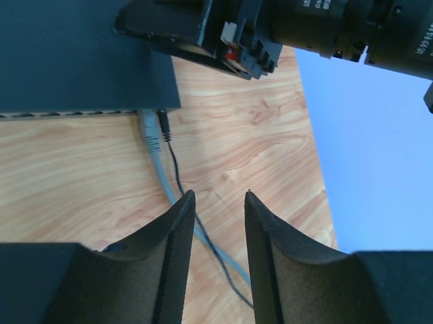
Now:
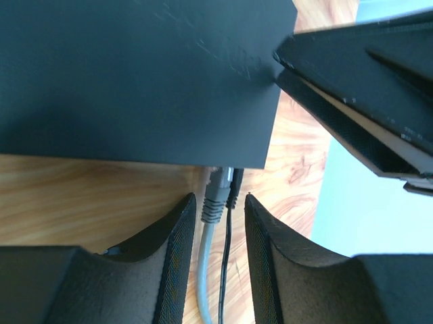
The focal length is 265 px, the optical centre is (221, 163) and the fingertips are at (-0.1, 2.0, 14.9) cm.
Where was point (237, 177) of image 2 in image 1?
[163, 118]
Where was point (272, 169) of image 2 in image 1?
[222, 115]
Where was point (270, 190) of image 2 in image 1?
[229, 131]
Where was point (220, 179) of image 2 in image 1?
[144, 121]
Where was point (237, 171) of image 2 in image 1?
[161, 114]
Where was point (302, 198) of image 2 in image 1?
[283, 135]
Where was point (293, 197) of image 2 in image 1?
[269, 135]
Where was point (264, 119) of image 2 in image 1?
[161, 75]
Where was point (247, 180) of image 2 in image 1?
[193, 126]
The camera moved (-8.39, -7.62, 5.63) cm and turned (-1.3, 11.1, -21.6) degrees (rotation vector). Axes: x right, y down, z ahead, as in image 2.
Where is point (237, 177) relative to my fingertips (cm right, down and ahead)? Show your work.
Match in image 1: (163, 118)
Lens distortion: small
Without the rotation = (163, 118) rotated by (1.3, -11.1, 21.6) degrees = (131, 80)
Disparity in x = 131 - 237 = -106 px
Pixels from centre = 131 - 221 = -90 px
Depth = (focal length · move right - pixels from centre · move ahead) / disparity = (265 · (-8.39) - (-90) · 5.63) / (-106) = (-2223.35 - (-506.7)) / (-106) = -1716.65 / (-106) = 16.2 cm
Right of the camera = (x - centre x) · depth / focal length = (237 - 221) · 16.2 / 265 = 1.0 cm
Down from the camera = (y - centre y) · depth / focal length = (177 - 163) · 16.2 / 265 = 0.9 cm
Offset = (right, down, depth) - fingertips = (1.0, 0.9, 16.2) - (-0.1, 2.0, 14.9) = (1.1, -1.1, 1.3) cm
If I closed now, would that point be between the fingertips? no
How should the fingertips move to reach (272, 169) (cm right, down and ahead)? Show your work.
Match in image 1: (222, 115)
Lens distortion: small
Without the rotation = (222, 115) rotated by (1.3, -11.1, 21.6) degrees = (190, 102)
Disparity in x = 190 - 272 = -82 px
Pixels from centre = 190 - 221 = -31 px
Depth = (focal length · move right - pixels from centre · move ahead) / disparity = (265 · (-8.39) - (-31) · 5.63) / (-82) = (-2223.35 - (-174.53)) / (-82) = -2048.82 / (-82) = 25.0 cm
Right of the camera = (x - centre x) · depth / focal length = (272 - 221) · 25.0 / 265 = 4.8 cm
Down from the camera = (y - centre y) · depth / focal length = (169 - 163) · 25.0 / 265 = 0.6 cm
Offset = (right, down, depth) - fingertips = (4.8, 0.6, 25.0) - (-0.1, 2.0, 14.9) = (4.9, -1.4, 10.1) cm
If I closed now, would that point be between the fingertips? no
